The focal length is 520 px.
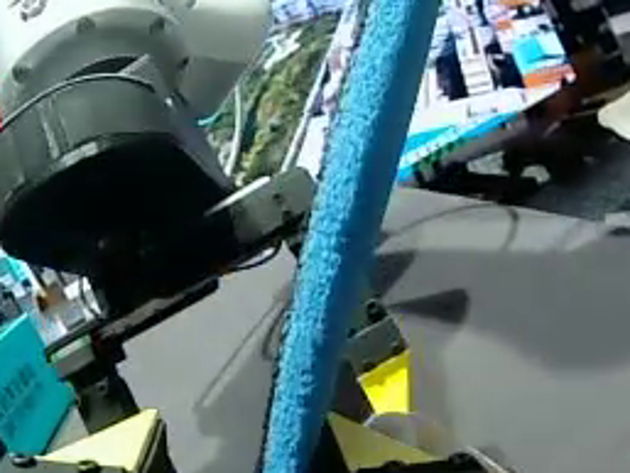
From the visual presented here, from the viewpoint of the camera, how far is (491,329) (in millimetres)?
357

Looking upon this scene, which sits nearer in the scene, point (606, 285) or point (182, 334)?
point (606, 285)

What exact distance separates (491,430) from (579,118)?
3.543m

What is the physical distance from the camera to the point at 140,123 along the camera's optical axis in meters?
0.138

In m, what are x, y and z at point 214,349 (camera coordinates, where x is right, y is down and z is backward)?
(-0.120, 0.137, -0.611)

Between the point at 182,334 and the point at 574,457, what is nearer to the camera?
the point at 574,457

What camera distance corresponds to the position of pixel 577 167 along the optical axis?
260.6cm

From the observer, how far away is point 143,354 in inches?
29.09

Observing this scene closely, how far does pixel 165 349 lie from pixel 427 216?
0.405m

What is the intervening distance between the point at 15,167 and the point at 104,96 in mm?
33

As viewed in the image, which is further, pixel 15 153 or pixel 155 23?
pixel 155 23

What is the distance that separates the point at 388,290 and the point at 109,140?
0.419m

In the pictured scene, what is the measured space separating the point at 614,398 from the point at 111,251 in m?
0.248

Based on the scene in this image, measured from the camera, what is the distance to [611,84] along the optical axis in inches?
131.65

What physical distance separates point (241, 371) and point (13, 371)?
294 mm

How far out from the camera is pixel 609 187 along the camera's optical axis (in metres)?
2.181

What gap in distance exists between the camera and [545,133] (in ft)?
10.869

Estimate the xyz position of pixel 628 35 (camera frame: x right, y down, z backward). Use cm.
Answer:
(280.7, -172.7, -372.0)

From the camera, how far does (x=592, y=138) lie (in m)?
2.857

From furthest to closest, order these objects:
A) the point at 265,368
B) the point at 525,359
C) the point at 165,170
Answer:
the point at 265,368 > the point at 525,359 > the point at 165,170

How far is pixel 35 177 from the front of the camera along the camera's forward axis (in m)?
0.126

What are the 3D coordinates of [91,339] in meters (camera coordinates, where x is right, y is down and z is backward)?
(-0.090, 0.043, -0.196)

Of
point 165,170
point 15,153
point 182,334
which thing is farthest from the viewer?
point 182,334
